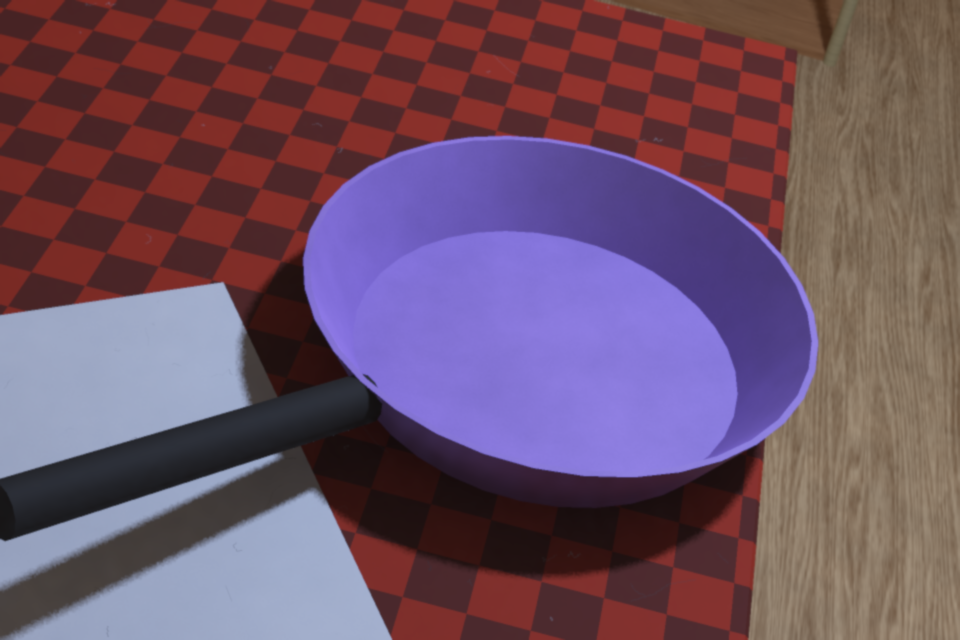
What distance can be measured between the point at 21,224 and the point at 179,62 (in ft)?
0.563

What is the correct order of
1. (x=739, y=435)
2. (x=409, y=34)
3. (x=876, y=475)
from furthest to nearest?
(x=876, y=475)
(x=409, y=34)
(x=739, y=435)

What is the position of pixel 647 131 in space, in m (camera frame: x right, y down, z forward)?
(0.098, -0.110, 0.937)

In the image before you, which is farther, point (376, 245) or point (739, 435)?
point (376, 245)

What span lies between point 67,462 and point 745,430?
30.4 centimetres

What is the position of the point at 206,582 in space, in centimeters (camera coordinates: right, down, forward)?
(-10.8, 10.3, 63.3)

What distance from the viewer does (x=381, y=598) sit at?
64.4cm

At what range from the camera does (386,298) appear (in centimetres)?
77.8

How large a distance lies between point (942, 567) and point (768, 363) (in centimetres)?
98.0

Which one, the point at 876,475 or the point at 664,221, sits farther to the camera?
the point at 876,475

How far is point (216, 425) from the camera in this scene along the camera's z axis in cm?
61.9

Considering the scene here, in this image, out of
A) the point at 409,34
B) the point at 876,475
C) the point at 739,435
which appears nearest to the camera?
the point at 739,435

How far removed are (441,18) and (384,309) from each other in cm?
28.9

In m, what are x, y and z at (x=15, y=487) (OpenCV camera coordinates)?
(-0.161, 0.058, 0.559)

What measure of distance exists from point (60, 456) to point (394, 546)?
0.145 metres

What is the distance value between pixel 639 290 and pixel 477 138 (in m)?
0.113

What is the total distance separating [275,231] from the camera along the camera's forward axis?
2.657 ft

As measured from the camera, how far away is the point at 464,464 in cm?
67.6

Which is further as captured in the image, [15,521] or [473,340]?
[473,340]

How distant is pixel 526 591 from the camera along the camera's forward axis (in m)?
0.659

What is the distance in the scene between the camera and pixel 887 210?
6.994 ft

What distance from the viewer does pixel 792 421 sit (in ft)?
5.846

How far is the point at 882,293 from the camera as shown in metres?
1.990
